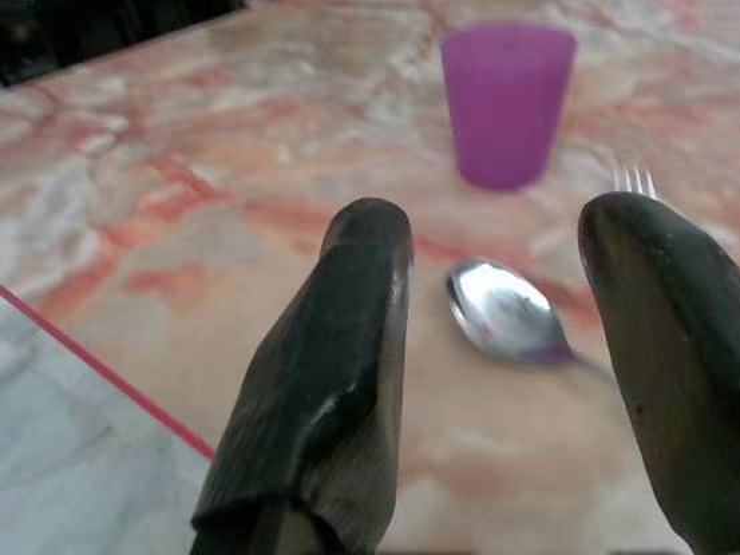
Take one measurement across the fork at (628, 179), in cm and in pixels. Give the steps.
Real size: about 2.6 cm
Edges: (612, 175), (655, 186)
Size in the image = sqrt((655 - 612)^2 + (186 - 175)^2) = 44 px
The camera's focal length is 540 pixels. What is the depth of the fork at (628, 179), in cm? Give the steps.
Depth = focal length * real size / size in the image = 540 * 2.6 / 44 = 31.9 cm
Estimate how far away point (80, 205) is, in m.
0.332
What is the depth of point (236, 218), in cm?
31.1
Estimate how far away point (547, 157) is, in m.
0.317
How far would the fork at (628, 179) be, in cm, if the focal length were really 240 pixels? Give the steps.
Depth = focal length * real size / size in the image = 240 * 2.6 / 44 = 14.2 cm
